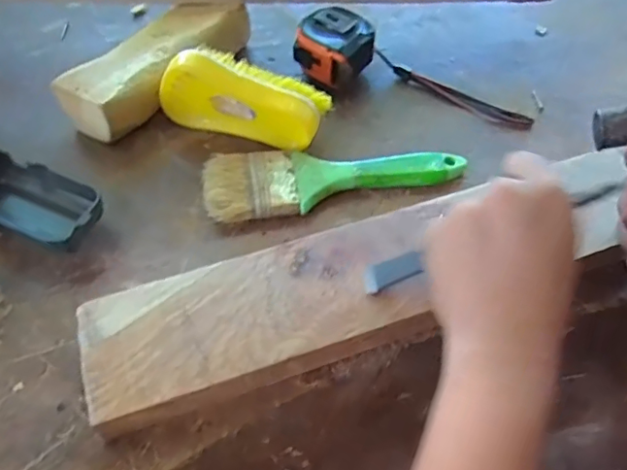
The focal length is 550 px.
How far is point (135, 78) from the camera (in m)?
0.440
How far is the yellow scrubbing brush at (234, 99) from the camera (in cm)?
42.7
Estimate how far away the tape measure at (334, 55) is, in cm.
48.1
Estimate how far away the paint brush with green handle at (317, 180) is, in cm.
41.9
